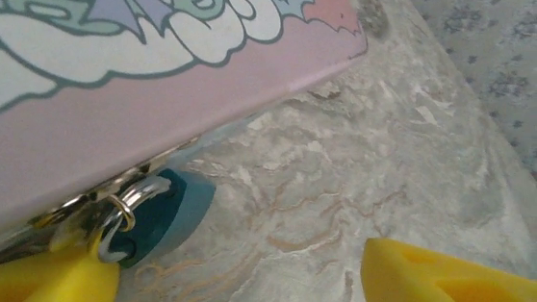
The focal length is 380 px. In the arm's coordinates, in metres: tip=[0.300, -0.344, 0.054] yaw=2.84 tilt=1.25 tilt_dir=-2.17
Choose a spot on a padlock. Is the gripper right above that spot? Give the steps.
Padlock: pixel (162, 218)
Spot straight below the gripper: (152, 289)
Offset right in the picture ≈ -0.019 m (as if seen from straight overhead; perspective puts the point's pixel right of the landing spot)
Offset up in the picture ≈ 0.006 m
Picture right, in the arm's axes = (cos(yaw), sin(yaw)) = (cos(2.84), sin(2.84)) = (-0.955, 0.297)
Picture up, in the arm's axes = (-sin(yaw), cos(yaw)) = (-0.297, -0.955)
Move = offset right * picture right + offset up * picture up = -0.019 * (-0.955, 0.297) + 0.006 * (-0.297, -0.955) = (0.016, -0.011) m
New position = tip + move = (0.300, -0.344) + (0.016, -0.011) = (0.316, -0.355) m
Distance to move = sqrt(0.016^2 + (-0.011)^2) = 0.019 m
Lined up (within 0.02 m)? 0.019 < 0.02, so yes
